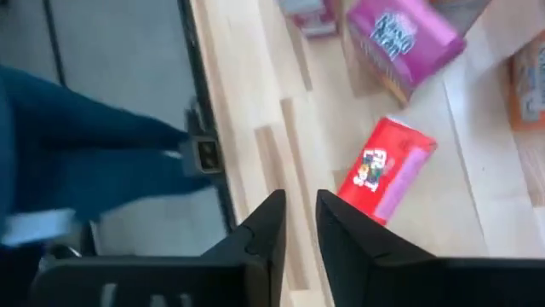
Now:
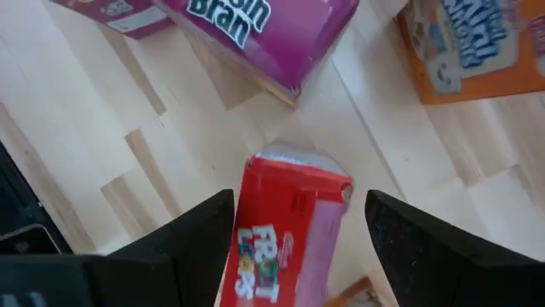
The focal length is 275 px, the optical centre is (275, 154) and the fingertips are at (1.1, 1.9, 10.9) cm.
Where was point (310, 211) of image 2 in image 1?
[408, 150]
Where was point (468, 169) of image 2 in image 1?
[539, 191]
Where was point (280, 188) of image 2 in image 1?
[395, 134]
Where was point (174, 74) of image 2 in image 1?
[326, 68]
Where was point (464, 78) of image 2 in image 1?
[542, 111]
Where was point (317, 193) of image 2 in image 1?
[415, 142]
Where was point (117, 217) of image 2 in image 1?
[258, 152]
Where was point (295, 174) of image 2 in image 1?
[405, 130]
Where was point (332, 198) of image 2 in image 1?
[422, 148]
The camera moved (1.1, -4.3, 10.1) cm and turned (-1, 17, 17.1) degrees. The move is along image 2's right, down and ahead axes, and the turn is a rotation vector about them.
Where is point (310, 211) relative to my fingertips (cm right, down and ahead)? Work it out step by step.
In image 1: (408, 150)
Lens distortion: small
With the camera's turn undone = (408, 150) rotated by (1, -17, -17.1) degrees = (312, 122)
Shift in y = 122 - 211 = -89 px
Pixels from centre = 122 - 154 = -32 px
Depth = (focal length · move down - pixels from centre · move ahead) / shift = (275 · (-4.3) - (-32) · 10.1) / (-89) = (-1182.5 - (-323.2)) / (-89) = -859.3 / (-89) = 9.7 cm
Right of the camera = (x - centre x) · depth / focal length = (310 - 275) · 9.7 / 275 = 1.2 cm
Down from the camera = (y - centre y) · depth / focal length = (211 - 154) · 9.7 / 275 = 2.0 cm
From the fingertips = (right, down, depth) - fingertips = (1.2, 2.0, 9.7) - (1.1, 1.9, 10.9) = (0.1, 0.1, -1.2) cm
If I closed now, would that point be between the fingertips? yes
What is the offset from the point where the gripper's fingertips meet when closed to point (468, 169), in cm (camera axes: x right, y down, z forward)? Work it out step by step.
In image 1: (539, 191)
Lens distortion: small
With the camera's turn undone = (539, 191) rotated by (1, -17, -17.1) degrees = (414, 126)
Shift in x = 414 - 468 = -54 px
Pixels from centre = 414 - 275 = 139 px
Depth = (focal length · move right - pixels from centre · move ahead) / shift = (275 · 1.1 - 139 · 10.1) / (-54) = (302.5 - 1403.9) / (-54) = -1101.4 / (-54) = 20.4 cm
Right of the camera ≈ 14.5 cm
Down from the camera ≈ 1.1 cm
From the fingertips = (right, down, depth) - fingertips = (14.5, 1.1, 20.4) - (1.1, 1.9, 10.9) = (13.4, -0.8, 9.5) cm
If I closed now, would that point be between the fingertips? no
